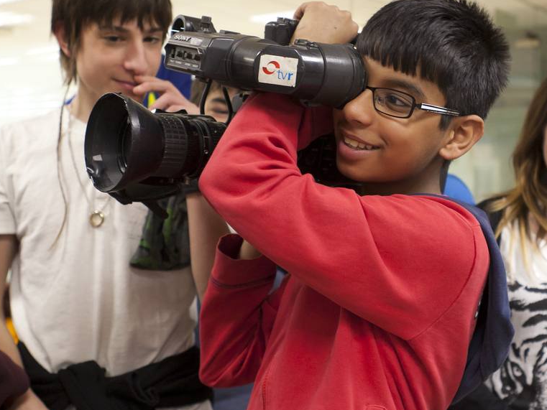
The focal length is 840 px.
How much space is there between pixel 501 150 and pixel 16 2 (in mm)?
3109

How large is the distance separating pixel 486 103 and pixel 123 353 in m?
0.73

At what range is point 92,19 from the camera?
145 centimetres

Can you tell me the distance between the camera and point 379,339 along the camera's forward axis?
1.01 meters

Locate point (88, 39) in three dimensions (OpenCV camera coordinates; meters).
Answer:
(-0.30, -0.28, 1.46)

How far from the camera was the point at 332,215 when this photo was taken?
95 centimetres

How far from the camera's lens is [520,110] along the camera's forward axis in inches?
217

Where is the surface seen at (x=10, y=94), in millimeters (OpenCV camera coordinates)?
(-1151, -489, 3923)

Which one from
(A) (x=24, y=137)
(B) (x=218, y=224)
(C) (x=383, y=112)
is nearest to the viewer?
(C) (x=383, y=112)

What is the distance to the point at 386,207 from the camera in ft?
3.19

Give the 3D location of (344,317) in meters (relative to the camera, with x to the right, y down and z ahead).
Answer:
(0.09, 0.14, 1.02)

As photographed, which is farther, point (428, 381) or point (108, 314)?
point (108, 314)

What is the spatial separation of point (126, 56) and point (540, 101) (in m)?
0.85

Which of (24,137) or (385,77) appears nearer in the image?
(385,77)

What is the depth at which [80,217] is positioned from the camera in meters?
1.45

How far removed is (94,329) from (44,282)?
0.37 feet

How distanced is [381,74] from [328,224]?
20 centimetres

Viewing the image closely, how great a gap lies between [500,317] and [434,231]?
18 cm

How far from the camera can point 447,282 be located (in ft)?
3.23

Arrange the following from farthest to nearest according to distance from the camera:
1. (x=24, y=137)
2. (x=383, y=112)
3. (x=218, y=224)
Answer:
1. (x=24, y=137)
2. (x=218, y=224)
3. (x=383, y=112)

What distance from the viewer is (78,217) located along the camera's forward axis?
1450 mm

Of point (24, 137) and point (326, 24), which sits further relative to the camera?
point (24, 137)

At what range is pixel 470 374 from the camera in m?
1.13
